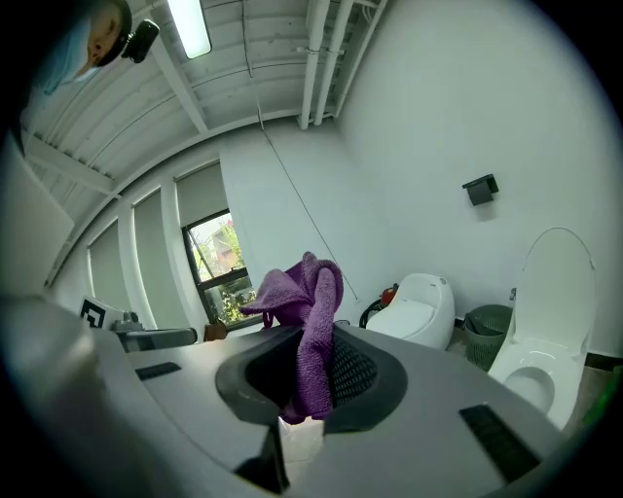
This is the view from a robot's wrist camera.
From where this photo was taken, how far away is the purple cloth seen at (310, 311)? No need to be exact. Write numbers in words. ten centimetres
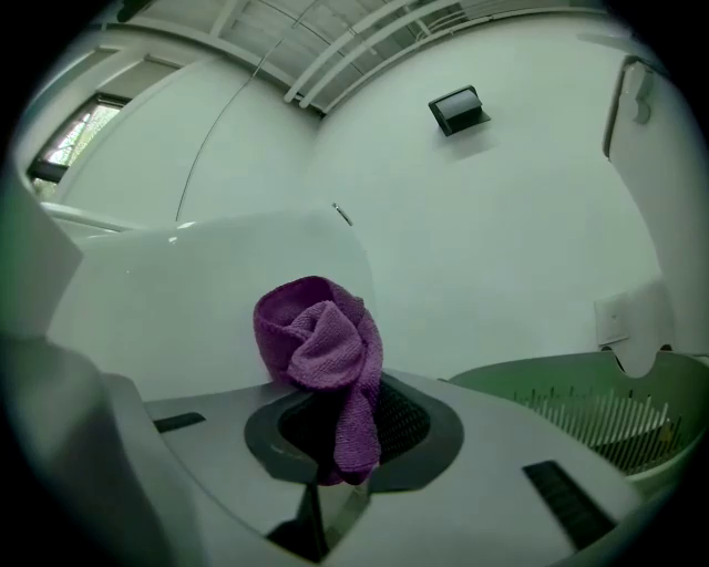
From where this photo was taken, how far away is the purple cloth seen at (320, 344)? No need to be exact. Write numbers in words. nine centimetres
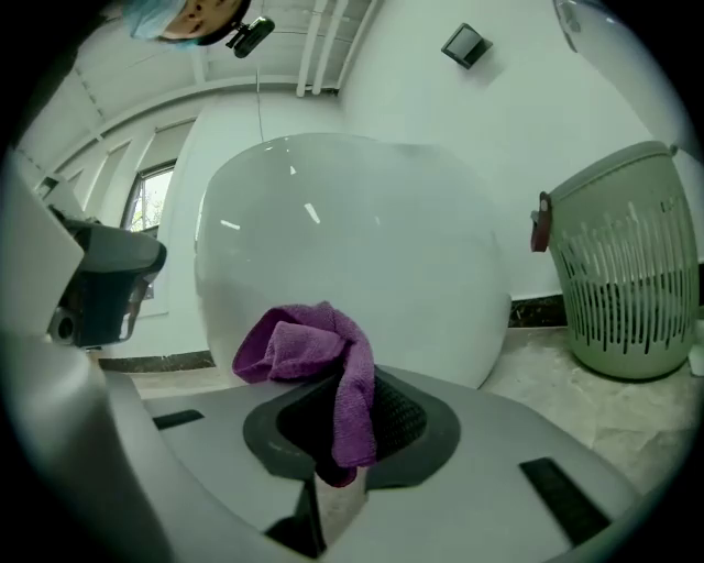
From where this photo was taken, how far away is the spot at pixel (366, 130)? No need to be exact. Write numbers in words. one hundred seven centimetres
